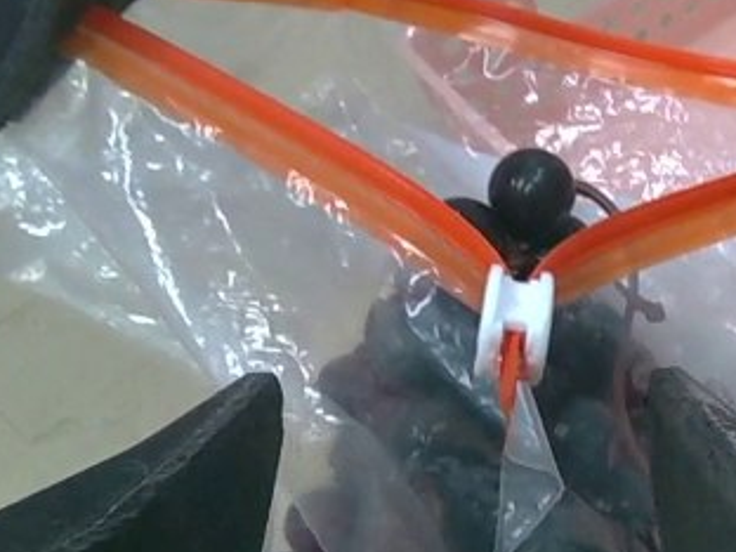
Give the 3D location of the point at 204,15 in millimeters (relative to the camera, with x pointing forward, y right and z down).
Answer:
(219, -38, -61)

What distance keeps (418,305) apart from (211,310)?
4.3 centimetres

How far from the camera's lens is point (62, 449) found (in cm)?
39.6

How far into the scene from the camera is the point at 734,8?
0.419 meters

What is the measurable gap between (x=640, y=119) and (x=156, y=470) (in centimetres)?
14.3

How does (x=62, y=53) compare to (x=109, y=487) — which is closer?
(x=109, y=487)

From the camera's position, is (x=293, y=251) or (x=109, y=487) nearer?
(x=109, y=487)

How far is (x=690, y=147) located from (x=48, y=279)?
14.0 centimetres

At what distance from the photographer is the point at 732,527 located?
0.306ft

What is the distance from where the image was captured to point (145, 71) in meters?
0.169

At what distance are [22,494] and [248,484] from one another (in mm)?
287

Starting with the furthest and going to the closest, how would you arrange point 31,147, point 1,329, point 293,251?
point 1,329 → point 31,147 → point 293,251

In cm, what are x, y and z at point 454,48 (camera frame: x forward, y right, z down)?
(22.4, 2.1, -5.6)

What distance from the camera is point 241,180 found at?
0.167 meters

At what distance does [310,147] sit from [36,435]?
11.62 inches

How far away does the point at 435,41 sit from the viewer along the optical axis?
0.226 metres

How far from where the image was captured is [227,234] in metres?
0.172

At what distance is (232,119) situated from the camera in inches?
6.34

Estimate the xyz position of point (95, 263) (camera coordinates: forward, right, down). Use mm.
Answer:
(189, -52, -3)

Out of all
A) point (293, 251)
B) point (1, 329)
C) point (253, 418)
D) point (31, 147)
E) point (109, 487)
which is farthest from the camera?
point (1, 329)

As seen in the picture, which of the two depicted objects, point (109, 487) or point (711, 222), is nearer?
point (109, 487)

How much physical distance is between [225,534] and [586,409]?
2.72 inches

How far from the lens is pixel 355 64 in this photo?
0.231 meters
